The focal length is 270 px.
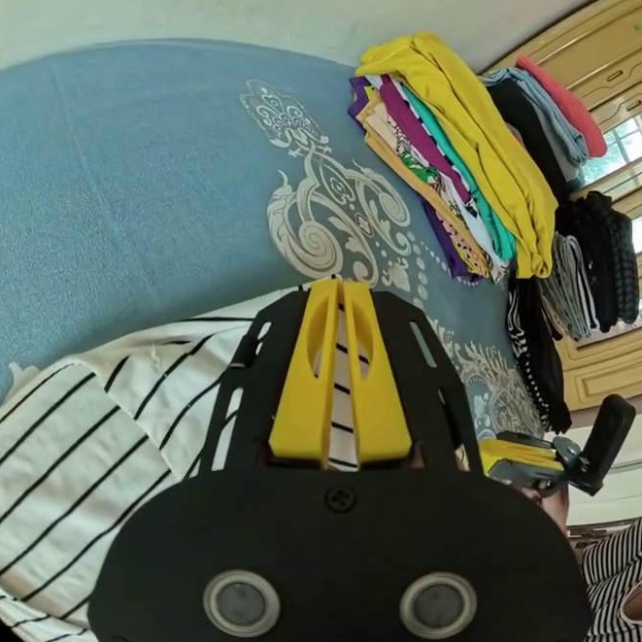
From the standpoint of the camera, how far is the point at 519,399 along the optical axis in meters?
0.71

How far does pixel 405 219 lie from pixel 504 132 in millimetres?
396

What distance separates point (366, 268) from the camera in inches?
17.65

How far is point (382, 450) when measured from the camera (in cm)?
6.5

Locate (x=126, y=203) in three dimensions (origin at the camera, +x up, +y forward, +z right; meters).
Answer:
(0.127, 0.249, -0.225)

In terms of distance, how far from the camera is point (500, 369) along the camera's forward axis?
668mm

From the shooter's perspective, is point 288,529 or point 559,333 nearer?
point 288,529

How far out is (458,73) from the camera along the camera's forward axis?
1.353 ft

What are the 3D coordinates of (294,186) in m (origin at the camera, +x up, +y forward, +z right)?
(0.212, 0.400, -0.044)

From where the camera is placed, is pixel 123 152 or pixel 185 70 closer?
pixel 123 152

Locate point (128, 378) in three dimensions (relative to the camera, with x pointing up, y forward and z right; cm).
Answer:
(-5.3, 20.5, -16.8)

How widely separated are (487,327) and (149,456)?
78.5 cm

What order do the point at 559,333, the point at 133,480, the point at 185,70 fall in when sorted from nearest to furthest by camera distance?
the point at 133,480, the point at 185,70, the point at 559,333

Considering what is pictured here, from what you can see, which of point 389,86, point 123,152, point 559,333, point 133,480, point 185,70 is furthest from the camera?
point 559,333

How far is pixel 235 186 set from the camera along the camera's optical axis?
13.35 inches

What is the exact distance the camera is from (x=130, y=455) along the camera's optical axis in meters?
0.20

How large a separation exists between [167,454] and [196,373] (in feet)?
0.28

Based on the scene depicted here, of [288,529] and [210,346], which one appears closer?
[288,529]

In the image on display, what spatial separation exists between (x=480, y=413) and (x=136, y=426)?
0.64 m

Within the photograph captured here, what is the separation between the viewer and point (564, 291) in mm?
1015

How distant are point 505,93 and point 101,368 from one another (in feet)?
4.86

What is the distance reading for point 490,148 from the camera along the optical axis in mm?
409

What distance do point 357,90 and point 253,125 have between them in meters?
0.37
